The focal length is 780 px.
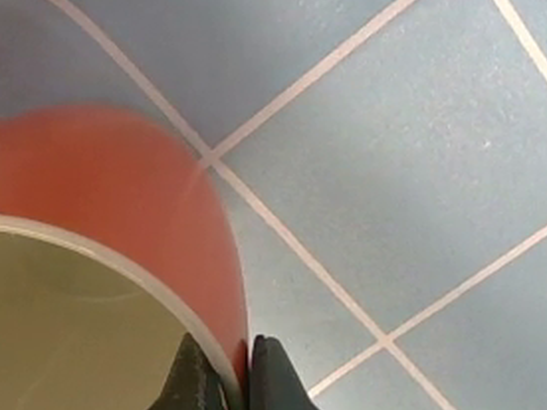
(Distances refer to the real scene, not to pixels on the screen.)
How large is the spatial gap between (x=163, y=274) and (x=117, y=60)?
9.5 cm

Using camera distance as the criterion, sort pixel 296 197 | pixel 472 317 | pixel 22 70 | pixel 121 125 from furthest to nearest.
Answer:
pixel 472 317
pixel 296 197
pixel 22 70
pixel 121 125

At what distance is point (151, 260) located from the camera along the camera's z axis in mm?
122

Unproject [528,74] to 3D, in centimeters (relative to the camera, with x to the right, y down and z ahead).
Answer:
(6.7, -3.4, 20.9)

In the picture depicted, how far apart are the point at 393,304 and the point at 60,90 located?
115 mm

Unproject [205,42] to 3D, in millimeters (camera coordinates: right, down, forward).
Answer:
(-18, -41, 200)

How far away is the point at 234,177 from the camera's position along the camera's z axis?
0.22 m

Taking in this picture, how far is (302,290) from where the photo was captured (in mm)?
233

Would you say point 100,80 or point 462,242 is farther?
point 462,242

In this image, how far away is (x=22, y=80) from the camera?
0.20 metres

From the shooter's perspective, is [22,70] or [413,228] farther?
[413,228]

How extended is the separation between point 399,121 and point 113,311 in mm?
93

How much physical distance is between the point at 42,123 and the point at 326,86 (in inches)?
3.11

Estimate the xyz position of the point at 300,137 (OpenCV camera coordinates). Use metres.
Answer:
(0.007, -0.018, 0.212)

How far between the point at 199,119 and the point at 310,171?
34 millimetres

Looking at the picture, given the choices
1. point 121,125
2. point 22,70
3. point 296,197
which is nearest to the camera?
point 121,125

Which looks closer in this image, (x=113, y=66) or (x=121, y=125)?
(x=121, y=125)

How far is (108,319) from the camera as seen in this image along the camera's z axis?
0.21 meters

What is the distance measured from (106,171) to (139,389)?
7.1 centimetres

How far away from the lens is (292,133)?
0.21 metres

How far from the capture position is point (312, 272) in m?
0.23

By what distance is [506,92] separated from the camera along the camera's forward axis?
211 millimetres

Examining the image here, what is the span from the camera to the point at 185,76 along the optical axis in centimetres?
20.3
